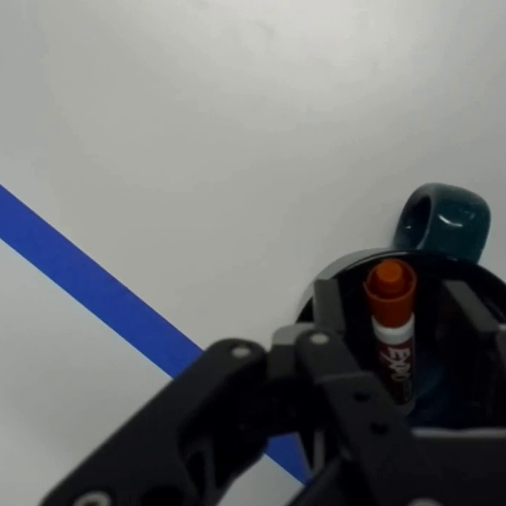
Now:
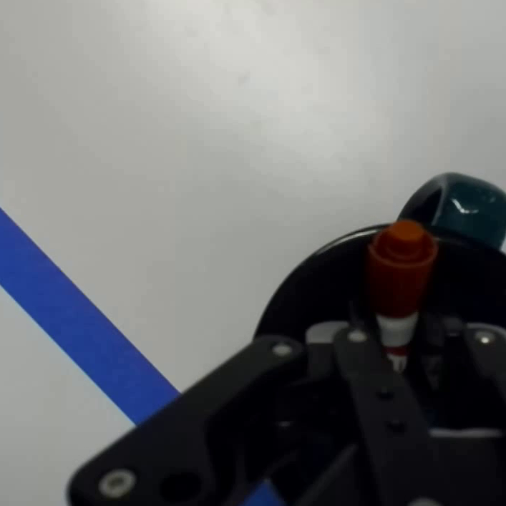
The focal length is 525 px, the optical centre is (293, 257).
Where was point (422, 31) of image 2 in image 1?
[416, 31]
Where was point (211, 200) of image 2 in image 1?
[240, 213]
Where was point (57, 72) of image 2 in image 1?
[96, 115]
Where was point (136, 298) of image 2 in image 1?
[189, 301]
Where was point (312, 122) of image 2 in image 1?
[320, 133]
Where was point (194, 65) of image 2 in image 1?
[211, 93]
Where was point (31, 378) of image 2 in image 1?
[117, 370]
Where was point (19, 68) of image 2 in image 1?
[64, 115]
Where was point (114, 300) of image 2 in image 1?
[172, 304]
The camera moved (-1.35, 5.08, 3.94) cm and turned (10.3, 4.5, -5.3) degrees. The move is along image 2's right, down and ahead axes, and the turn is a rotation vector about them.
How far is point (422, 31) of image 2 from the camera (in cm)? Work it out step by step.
Same point in image 1: (416, 31)
Lens distortion: small
Corrected for the turn = (416, 31) rotated by (-10.3, -4.5, 5.3) degrees = (382, 148)
Parallax in y = 148 - 31 = 117 px
Pixels from centre = 148 - 257 = -109 px
Depth = (focal length * move down - pixels from centre * move ahead) / parallax = (525 * 5.08 - (-109) * 3.94) / 117 = (2667 - (-429.46)) / 117 = 3096.46 / 117 = 26.5 cm
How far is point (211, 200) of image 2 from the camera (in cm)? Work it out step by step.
Same point in image 1: (240, 213)
Lens distortion: small
Corrected for the turn = (240, 213) rotated by (-10.3, -4.5, 5.3) degrees = (198, 301)
Parallax in y = 301 - 200 = 101 px
Pixels from centre = 301 - 257 = 44 px
Depth = (focal length * move down - pixels from centre * move ahead) / parallax = (525 * 5.08 - 44 * 3.94) / 101 = (2667 - 173.36) / 101 = 2493.64 / 101 = 24.7 cm
